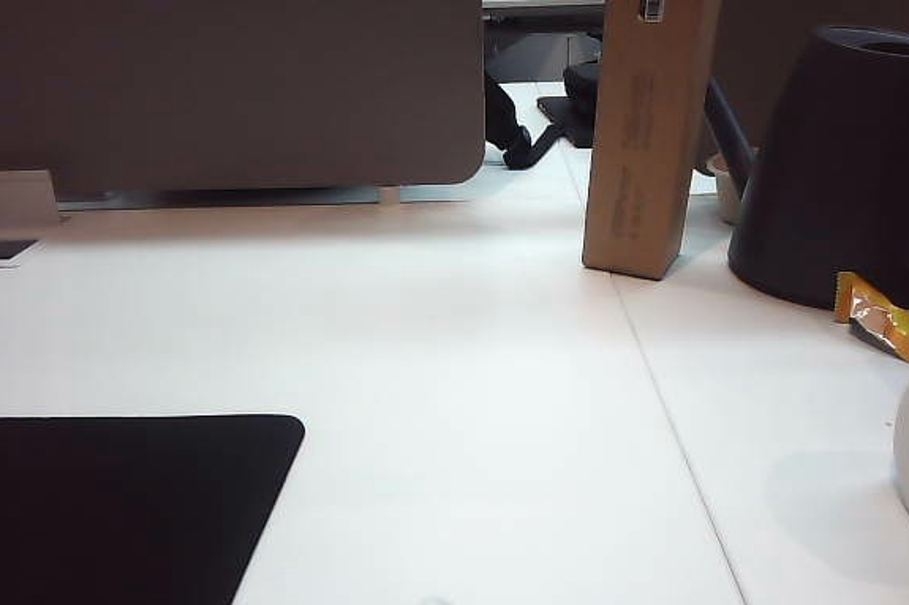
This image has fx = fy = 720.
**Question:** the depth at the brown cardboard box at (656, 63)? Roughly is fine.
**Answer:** 49 cm

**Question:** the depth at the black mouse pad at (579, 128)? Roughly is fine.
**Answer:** 94 cm

